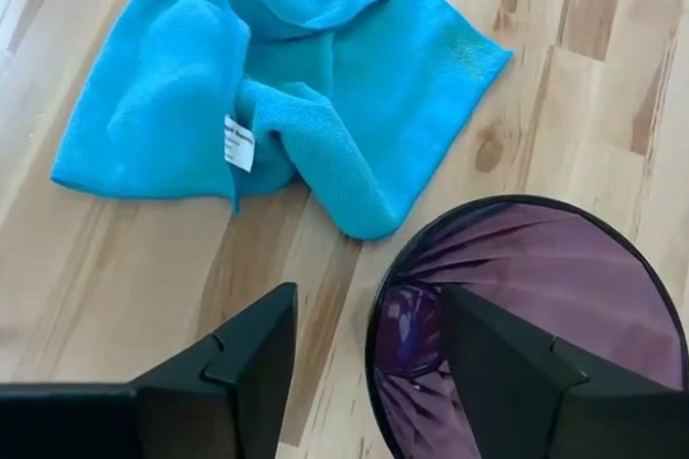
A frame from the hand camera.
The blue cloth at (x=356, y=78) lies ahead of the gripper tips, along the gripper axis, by 20.6 centimetres.
